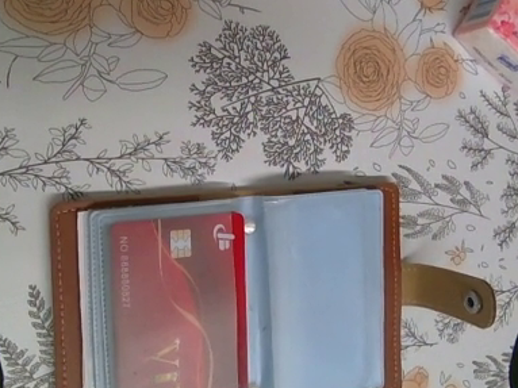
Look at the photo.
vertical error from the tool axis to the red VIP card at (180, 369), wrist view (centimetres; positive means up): -9.2
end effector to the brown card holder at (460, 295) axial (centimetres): 11.6
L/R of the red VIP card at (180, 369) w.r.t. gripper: left
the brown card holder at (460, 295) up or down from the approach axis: down
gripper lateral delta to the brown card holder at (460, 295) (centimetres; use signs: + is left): -9.5
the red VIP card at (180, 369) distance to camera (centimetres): 20.6
